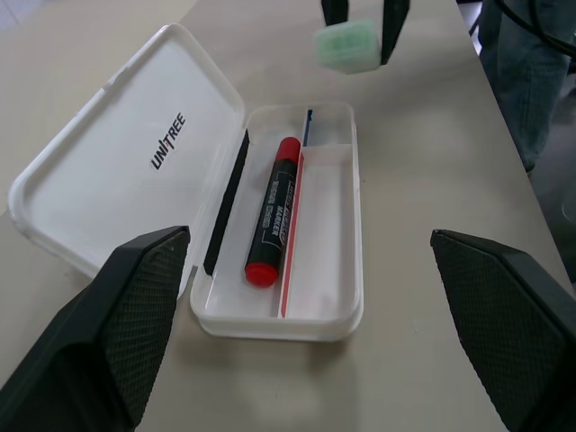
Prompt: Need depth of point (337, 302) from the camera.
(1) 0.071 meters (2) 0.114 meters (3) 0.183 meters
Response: 3

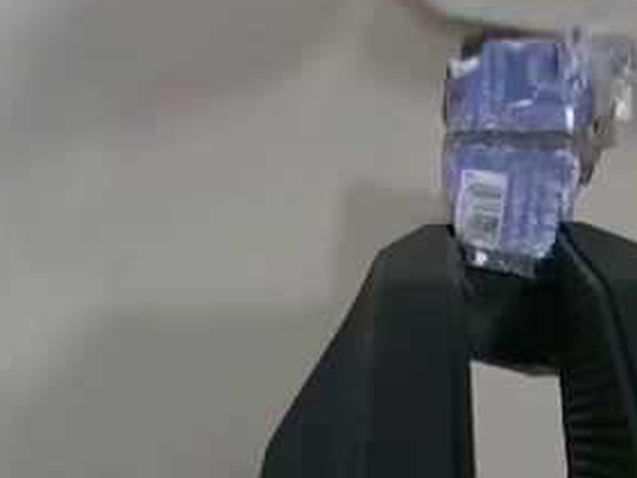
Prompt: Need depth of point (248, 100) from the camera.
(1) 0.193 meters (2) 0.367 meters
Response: 1

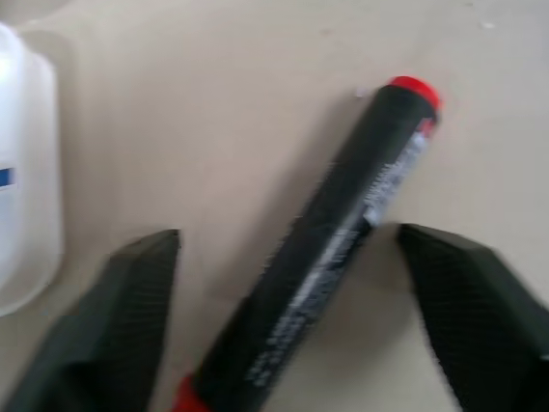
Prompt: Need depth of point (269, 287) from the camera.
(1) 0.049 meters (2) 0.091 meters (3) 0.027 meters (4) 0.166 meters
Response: 2

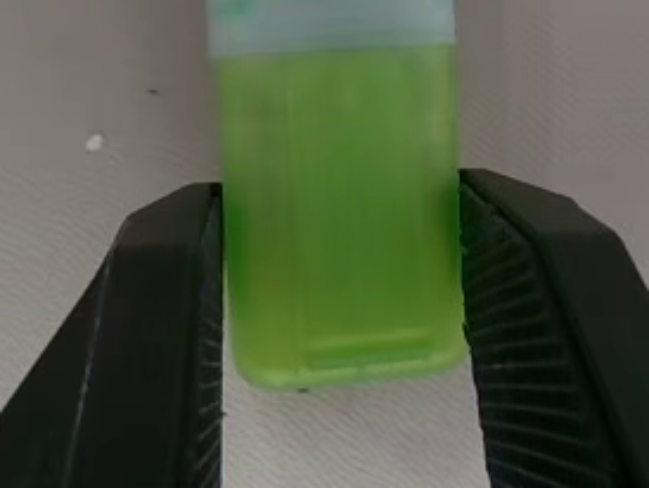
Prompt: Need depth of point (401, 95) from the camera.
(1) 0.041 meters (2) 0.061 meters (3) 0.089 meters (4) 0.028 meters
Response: 3

